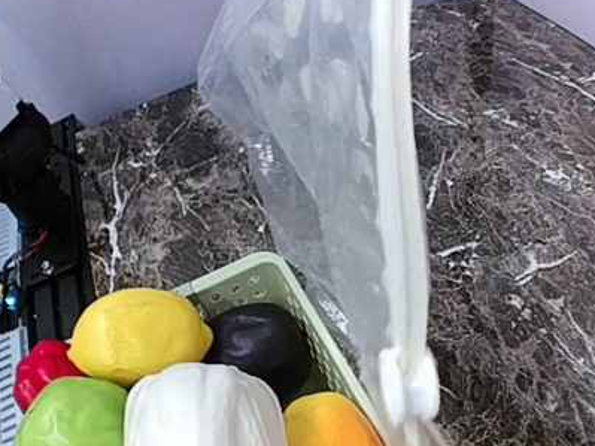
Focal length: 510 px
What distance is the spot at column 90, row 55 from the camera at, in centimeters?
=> 63.9 cm
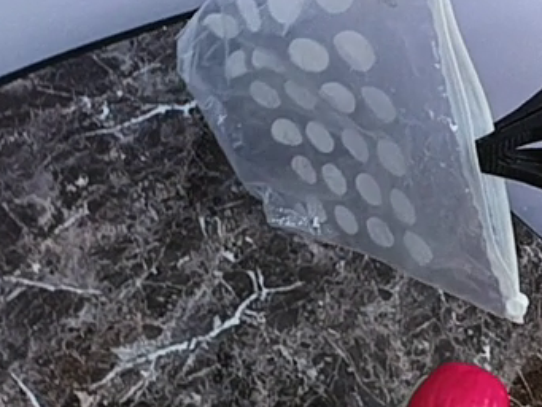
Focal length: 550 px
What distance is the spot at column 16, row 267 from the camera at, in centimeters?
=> 43.9 cm
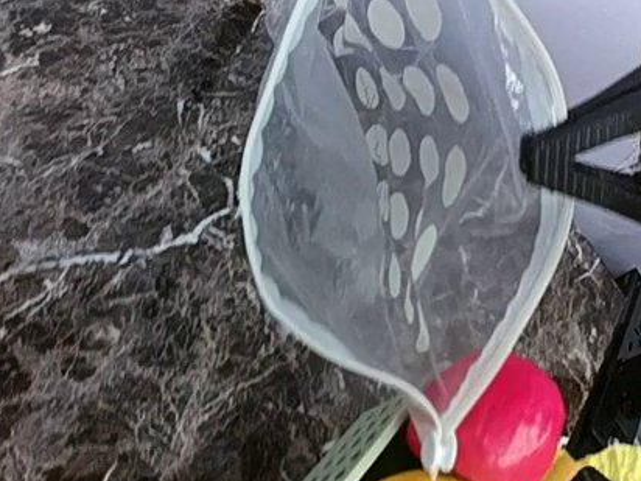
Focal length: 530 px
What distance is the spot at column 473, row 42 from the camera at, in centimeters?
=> 16.6 cm
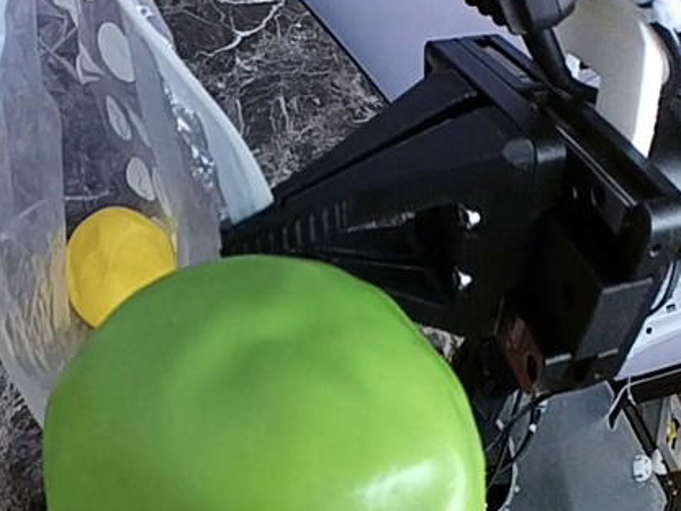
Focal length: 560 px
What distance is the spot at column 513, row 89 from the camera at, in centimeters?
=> 14.4 cm
